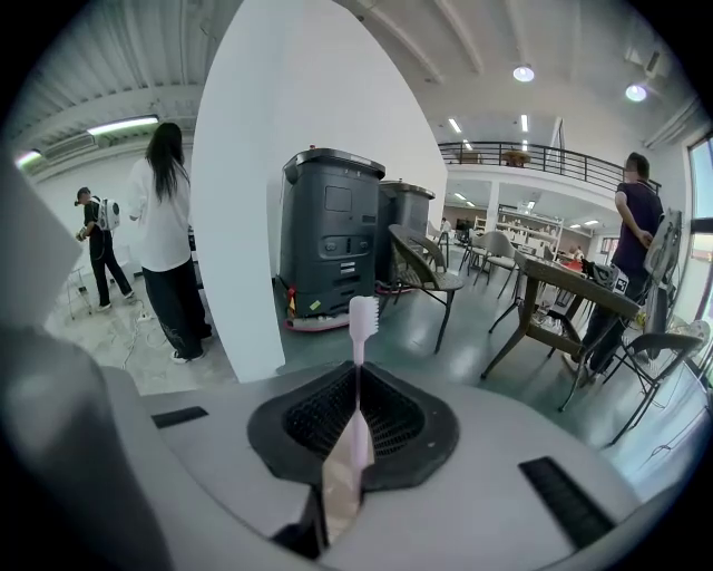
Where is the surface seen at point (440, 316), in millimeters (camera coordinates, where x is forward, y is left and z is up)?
(1337, -693, -305)

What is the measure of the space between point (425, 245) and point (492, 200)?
183.10 inches

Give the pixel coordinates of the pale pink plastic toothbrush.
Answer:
(362,335)

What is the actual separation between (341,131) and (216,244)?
1547 mm

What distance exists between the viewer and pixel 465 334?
110.2cm

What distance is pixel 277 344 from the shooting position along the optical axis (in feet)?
2.316

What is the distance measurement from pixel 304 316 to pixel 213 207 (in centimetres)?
74.0

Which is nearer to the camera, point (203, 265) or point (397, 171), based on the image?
point (203, 265)

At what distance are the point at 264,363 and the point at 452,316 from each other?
55.90 inches

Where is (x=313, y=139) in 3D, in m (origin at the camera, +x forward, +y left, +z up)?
(1.137, 0.380, 1.170)

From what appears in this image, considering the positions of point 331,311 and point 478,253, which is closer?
point 331,311

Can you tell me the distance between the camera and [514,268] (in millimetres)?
1515

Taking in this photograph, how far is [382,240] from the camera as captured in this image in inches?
58.06

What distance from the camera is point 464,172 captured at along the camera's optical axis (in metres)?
4.130

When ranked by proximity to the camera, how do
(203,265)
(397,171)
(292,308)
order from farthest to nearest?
(397,171)
(292,308)
(203,265)

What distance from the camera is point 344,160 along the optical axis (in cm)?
72.7

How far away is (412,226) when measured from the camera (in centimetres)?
147.3

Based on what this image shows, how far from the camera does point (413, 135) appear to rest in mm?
2007

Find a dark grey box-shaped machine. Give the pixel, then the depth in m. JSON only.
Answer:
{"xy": [334, 240], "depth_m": 0.901}
